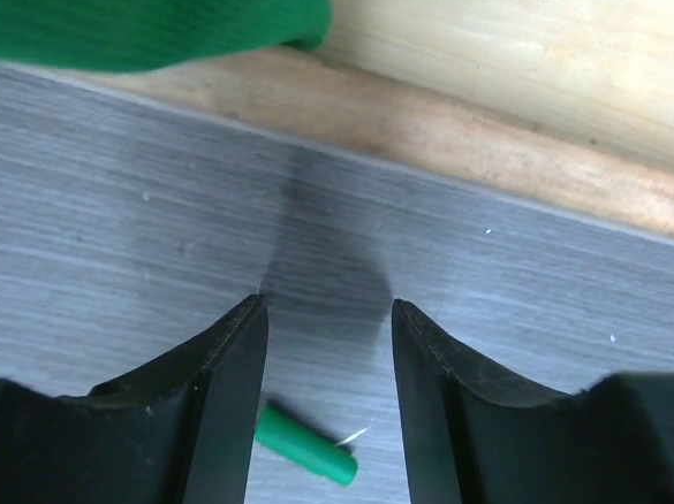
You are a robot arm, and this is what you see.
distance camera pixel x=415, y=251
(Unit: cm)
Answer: 15.7 centimeters
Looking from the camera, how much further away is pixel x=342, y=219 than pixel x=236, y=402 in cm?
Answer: 4.9 centimeters
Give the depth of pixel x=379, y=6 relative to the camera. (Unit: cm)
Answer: 13.7 centimeters
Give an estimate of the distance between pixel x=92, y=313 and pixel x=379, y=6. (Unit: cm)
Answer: 13.4 centimeters
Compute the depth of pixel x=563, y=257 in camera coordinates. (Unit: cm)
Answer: 16.4 centimeters
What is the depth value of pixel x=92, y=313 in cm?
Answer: 14.8 centimeters
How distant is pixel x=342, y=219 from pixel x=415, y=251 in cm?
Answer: 2.8 centimeters
